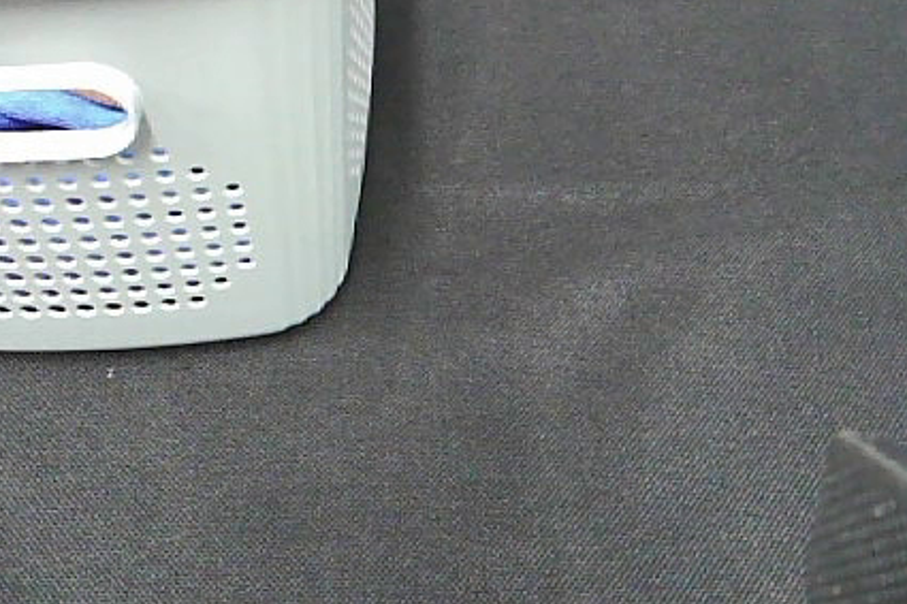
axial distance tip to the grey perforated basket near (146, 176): 8.4 inches
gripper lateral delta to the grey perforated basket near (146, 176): Left: 3.0 inches
